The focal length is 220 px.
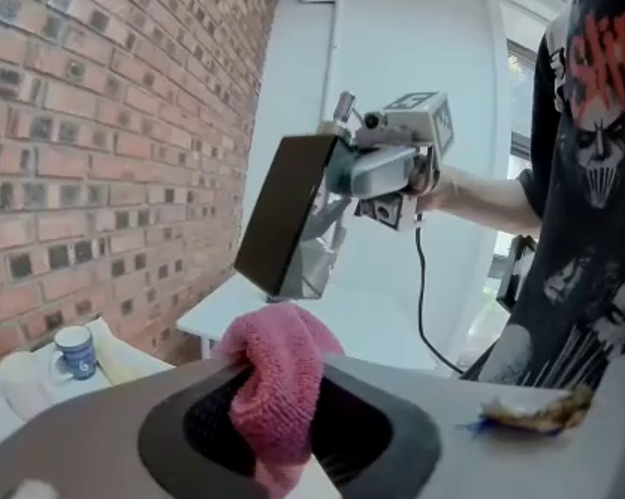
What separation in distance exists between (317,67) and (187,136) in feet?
2.747

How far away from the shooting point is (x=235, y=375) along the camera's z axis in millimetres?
80

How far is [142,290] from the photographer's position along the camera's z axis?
57.0cm

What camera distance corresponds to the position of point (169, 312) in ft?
2.353

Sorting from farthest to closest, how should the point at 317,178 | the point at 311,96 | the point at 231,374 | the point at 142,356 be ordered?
the point at 311,96 → the point at 142,356 → the point at 317,178 → the point at 231,374

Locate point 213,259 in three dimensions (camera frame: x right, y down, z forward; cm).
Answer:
(-45.7, 4.8, 98.5)

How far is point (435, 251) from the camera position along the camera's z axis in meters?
1.156

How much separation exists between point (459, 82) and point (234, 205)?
54.88 inches

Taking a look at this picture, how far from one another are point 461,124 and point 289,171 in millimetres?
1292

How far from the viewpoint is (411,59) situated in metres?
0.931

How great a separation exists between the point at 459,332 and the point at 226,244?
4.797 feet

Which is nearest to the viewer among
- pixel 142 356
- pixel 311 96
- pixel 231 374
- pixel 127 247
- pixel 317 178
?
pixel 231 374

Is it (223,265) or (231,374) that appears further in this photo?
(223,265)

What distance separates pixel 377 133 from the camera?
0.765 ft

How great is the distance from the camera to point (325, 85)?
3.341 feet

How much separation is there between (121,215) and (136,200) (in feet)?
0.203

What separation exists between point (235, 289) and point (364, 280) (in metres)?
0.663

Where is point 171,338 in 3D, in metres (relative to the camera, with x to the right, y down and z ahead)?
(-0.528, 0.344, 0.739)

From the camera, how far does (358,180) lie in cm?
15.9

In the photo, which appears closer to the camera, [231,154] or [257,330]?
[257,330]

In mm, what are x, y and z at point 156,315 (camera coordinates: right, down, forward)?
(-515, 228, 643)

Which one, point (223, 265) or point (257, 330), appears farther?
point (223, 265)

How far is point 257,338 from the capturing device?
3.44 inches
